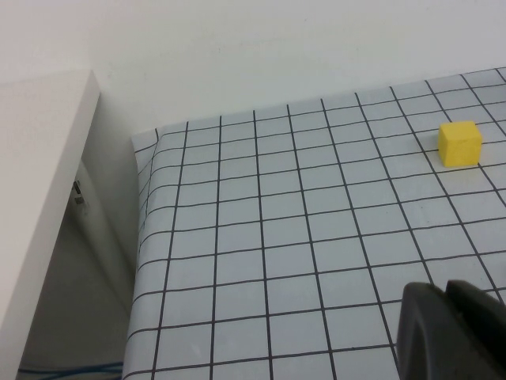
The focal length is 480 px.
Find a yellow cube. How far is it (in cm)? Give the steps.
Location: (459, 138)
Endpoints: (438, 145), (481, 141)
Apparent size = √((481 − 438)² + (145 − 141)²) = 43 px
Physical size ≈ 4.9 cm
Depth = focal length × physical size ÷ apparent size = 480 × 4.9 ÷ 43 = 54.7 cm
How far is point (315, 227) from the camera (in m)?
0.536
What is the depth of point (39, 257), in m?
0.460
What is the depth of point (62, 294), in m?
0.926
